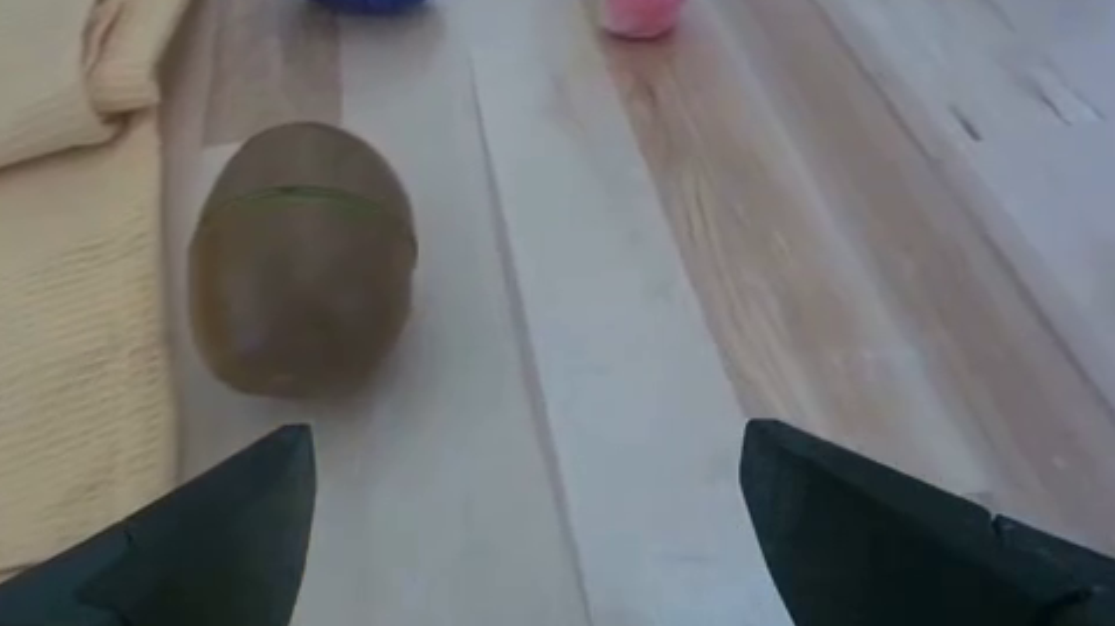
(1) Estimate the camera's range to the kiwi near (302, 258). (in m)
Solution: Approximately 0.155 m.
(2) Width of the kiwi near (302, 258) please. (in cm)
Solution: Approximately 4.8 cm.
